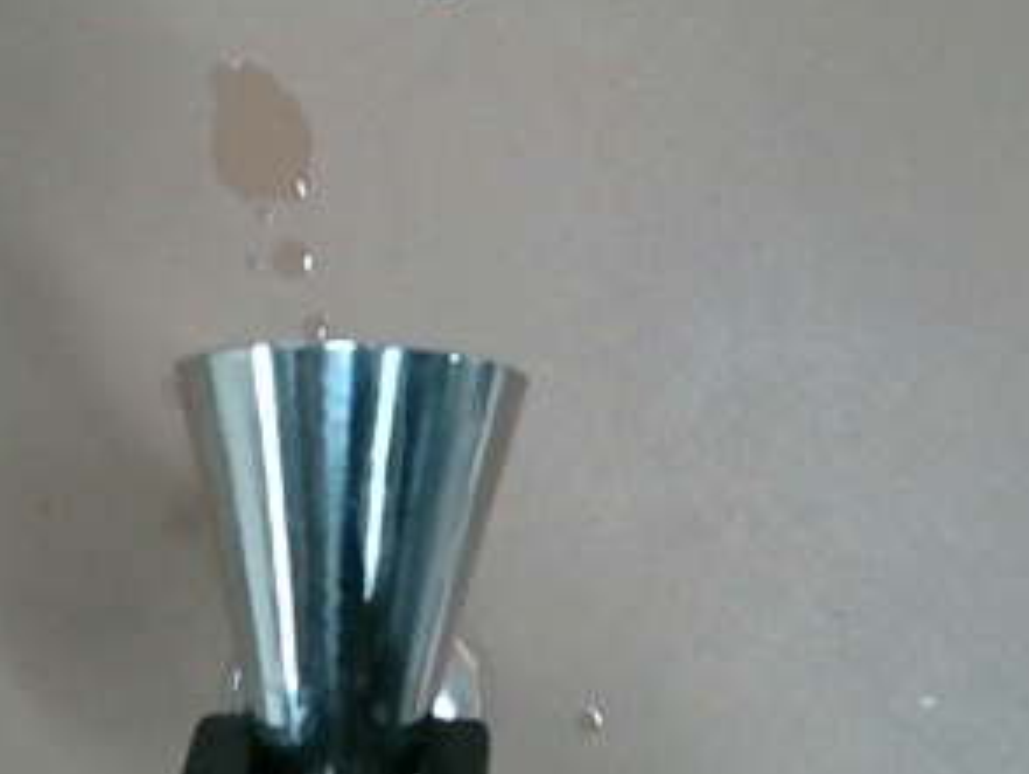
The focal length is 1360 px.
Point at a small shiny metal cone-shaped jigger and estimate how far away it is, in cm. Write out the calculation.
Position in the image: (348, 457)
Endpoints: (343, 342), (423, 715)
Apparent size = √((423 - 343)² + (715 - 342)²) = 381 px
Actual size ≈ 4.1 cm
Depth = focal length · actual size / apparent size = 1360 · 4.1 / 381 = 14.6 cm
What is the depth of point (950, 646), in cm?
36.4
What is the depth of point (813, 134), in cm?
33.4
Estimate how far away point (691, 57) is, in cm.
32.9
